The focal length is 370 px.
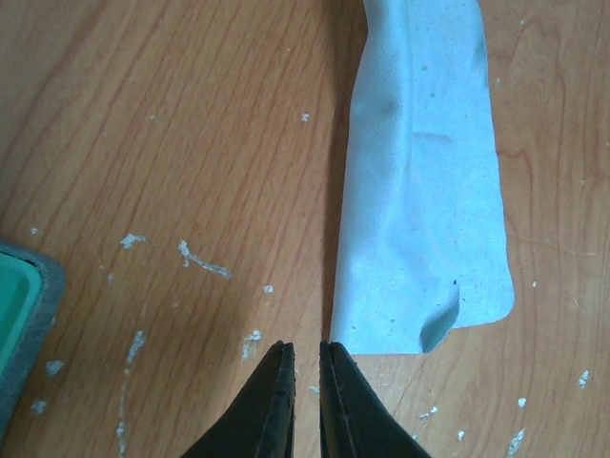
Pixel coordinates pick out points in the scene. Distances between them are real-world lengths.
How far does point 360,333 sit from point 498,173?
0.294 ft

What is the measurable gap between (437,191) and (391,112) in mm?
36

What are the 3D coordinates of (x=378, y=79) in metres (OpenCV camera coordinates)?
(0.029, -0.056, 0.139)

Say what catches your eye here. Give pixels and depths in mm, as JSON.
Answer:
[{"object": "cloth", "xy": [419, 191], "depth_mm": 146}]

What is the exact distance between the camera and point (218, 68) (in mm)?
133

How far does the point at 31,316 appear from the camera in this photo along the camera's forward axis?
10.2 centimetres

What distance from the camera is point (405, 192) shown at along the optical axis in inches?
5.67

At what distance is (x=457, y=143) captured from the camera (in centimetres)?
15.1

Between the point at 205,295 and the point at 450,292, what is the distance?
0.09 meters

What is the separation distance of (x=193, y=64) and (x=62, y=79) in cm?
4.3

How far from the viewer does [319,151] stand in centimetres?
13.9

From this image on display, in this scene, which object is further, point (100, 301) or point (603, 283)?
point (603, 283)

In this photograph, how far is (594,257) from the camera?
0.16 m

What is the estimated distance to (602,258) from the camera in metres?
0.16

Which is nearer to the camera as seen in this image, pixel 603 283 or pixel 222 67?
pixel 222 67

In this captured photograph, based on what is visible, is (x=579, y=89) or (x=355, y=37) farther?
(x=579, y=89)

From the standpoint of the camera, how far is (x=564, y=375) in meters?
0.16

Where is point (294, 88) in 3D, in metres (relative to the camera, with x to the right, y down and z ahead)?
(-0.003, -0.053, 0.138)
